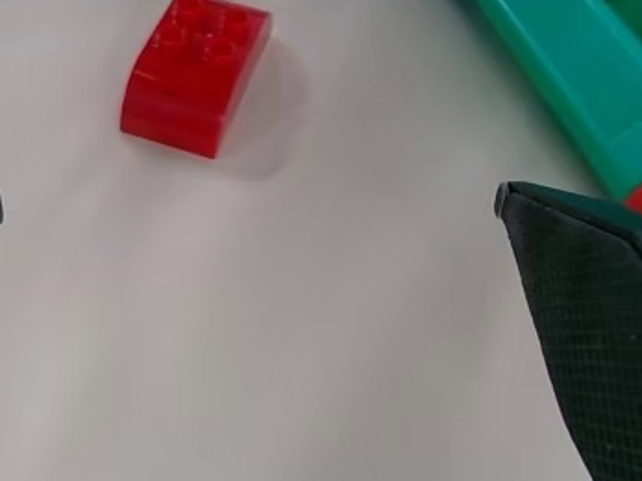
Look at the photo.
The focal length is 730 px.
Give me the width of the small red block seen at (189, 76), please. I need it in mm. Roughly is fine.
32
